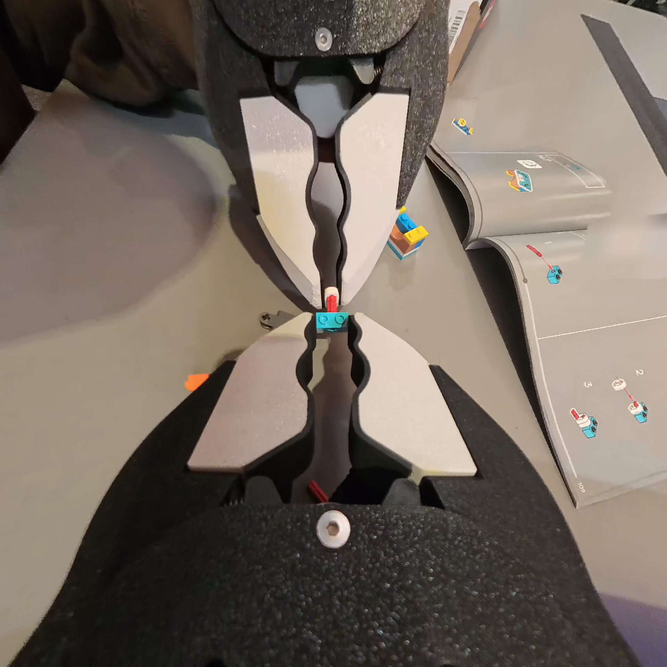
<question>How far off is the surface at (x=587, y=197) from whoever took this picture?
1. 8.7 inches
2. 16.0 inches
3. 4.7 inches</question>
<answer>1.</answer>
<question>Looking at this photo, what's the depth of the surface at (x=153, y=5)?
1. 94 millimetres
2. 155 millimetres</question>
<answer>2.</answer>
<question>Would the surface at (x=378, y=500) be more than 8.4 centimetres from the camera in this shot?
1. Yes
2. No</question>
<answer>1.</answer>
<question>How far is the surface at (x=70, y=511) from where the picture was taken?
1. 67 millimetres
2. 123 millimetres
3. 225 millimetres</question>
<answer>2.</answer>
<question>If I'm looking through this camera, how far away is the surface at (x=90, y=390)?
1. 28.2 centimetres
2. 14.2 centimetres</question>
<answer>2.</answer>
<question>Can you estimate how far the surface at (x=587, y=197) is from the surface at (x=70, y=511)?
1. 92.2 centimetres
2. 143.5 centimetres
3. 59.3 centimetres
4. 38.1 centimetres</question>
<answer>4.</answer>
